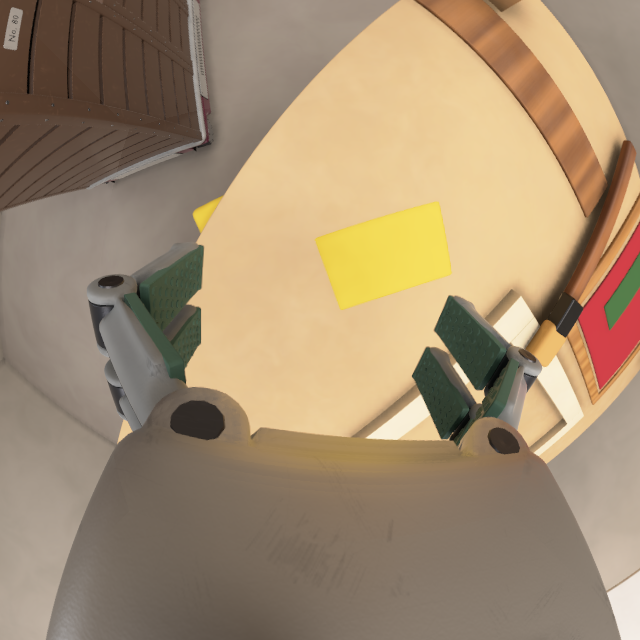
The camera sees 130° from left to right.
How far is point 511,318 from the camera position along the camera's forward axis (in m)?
0.305

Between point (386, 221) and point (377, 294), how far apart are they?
0.081m

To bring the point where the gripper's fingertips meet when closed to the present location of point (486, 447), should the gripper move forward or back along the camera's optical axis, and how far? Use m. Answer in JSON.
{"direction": "back", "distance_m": 0.086}

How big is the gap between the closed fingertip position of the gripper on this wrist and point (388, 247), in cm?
18.3

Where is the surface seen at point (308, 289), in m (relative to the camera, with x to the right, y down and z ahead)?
(-0.012, -0.033, 0.302)

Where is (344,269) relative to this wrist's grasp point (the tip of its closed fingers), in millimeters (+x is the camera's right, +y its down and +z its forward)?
(25, -52, 162)

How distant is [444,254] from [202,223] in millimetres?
262

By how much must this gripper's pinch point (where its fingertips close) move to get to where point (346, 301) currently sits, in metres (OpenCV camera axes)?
(0.028, -0.020, 0.180)

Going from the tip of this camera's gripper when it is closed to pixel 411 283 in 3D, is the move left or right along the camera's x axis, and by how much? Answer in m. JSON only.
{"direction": "right", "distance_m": 0.101}

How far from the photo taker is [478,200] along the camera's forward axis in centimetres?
25.5

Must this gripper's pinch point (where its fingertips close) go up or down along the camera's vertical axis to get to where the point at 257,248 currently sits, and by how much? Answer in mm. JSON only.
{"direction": "up", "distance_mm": 72}

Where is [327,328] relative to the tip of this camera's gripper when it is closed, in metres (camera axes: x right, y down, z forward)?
(0.008, 0.010, 0.197)

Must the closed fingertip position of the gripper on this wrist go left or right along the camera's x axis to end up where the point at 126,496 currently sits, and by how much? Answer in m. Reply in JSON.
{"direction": "left", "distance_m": 0.022}

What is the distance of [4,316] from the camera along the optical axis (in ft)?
3.493

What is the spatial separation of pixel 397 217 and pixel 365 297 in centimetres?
9.4

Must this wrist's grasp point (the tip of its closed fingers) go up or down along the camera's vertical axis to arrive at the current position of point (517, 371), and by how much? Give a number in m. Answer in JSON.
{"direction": "down", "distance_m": 0.017}

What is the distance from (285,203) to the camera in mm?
257

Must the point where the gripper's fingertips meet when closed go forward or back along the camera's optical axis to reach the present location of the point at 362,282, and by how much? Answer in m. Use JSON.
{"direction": "forward", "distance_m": 0.170}

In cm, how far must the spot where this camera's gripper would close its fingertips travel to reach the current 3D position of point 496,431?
9.3

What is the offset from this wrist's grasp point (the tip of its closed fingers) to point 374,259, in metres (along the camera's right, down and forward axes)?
(0.056, -0.063, 0.158)
